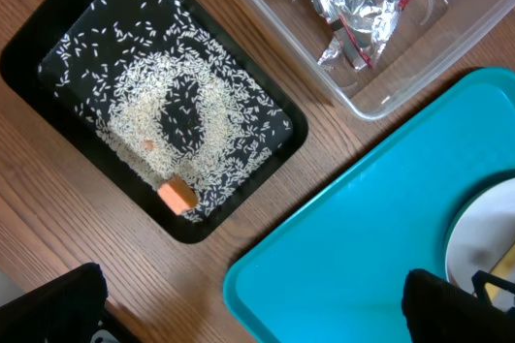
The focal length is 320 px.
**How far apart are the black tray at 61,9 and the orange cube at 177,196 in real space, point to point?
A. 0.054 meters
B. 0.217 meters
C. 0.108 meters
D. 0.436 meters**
B

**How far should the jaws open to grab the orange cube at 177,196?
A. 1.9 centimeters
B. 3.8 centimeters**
B

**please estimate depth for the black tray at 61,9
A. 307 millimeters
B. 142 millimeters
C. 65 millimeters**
A

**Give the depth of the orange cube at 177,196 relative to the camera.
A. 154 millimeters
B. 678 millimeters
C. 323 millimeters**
C

